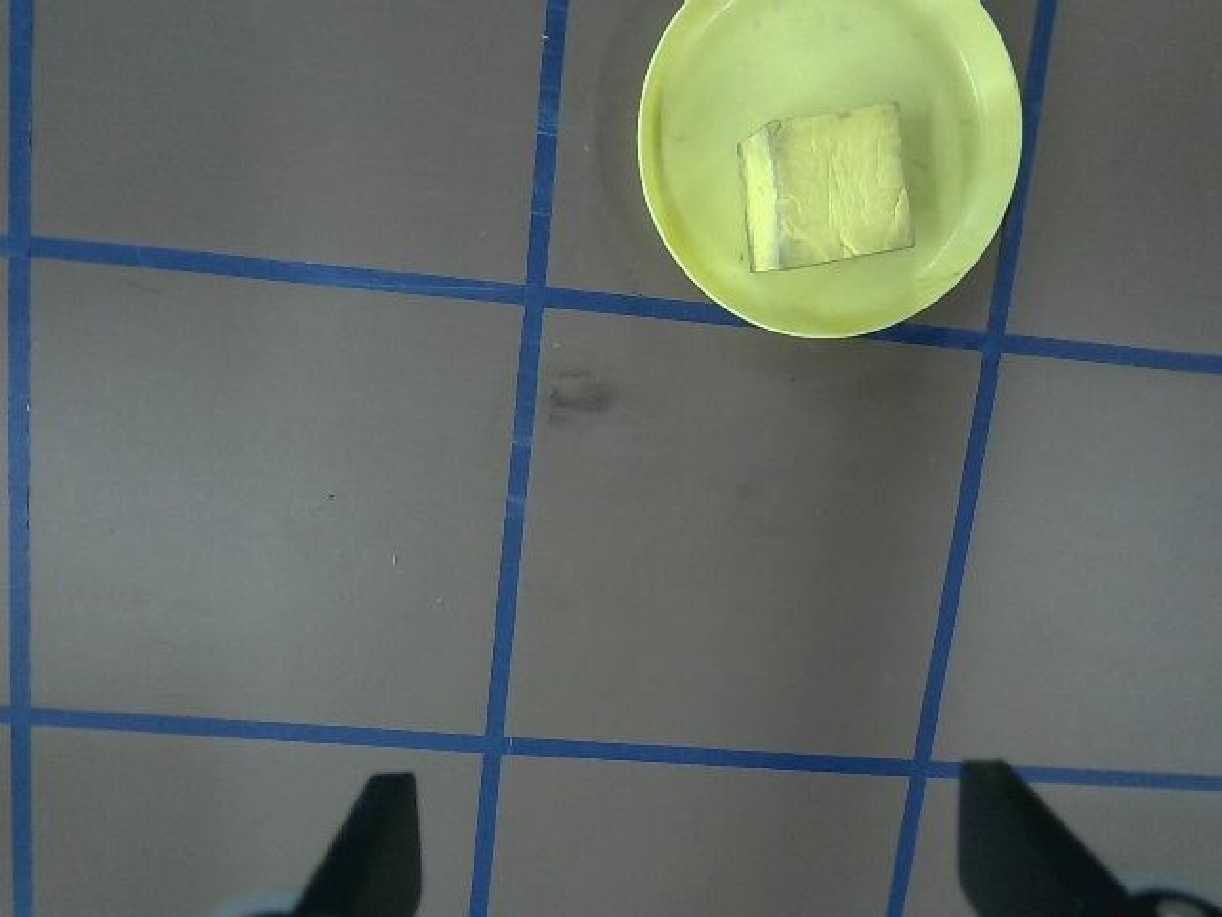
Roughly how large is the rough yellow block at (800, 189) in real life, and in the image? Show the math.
Actual span ≈ 7.2 cm
Edge pixels: (745, 197), (904, 177)
Span in pixels = √((904 − 745)² + (197 − 177)²) = 160 px
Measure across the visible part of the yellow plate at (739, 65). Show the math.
Actual span ≈ 18.0 cm
Edge pixels: (640, 169), (1016, 169)
Span in pixels = 1016 − 640 = 376 px
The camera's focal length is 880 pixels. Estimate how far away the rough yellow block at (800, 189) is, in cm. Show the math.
Distance from the camera = focal length × actual span ÷ span in pixels = 880 × 7.2 ÷ 160 = 39.6 cm
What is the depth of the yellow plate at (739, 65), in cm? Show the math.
Distance from the camera = focal length × actual span ÷ span in pixels = 880 × 18.0 ÷ 376 = 42.1 cm
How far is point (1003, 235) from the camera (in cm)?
44.4
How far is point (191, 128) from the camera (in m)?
0.408
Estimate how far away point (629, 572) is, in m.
0.461
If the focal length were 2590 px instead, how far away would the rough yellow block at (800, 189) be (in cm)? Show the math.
Distance from the camera = focal length × actual span ÷ span in pixels = 2590 × 7.2 ÷ 160 = 116.5 cm
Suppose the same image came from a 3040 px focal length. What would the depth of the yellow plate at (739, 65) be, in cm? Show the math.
Distance from the camera = focal length × actual span ÷ span in pixels = 3040 × 18.0 ÷ 376 = 145.5 cm
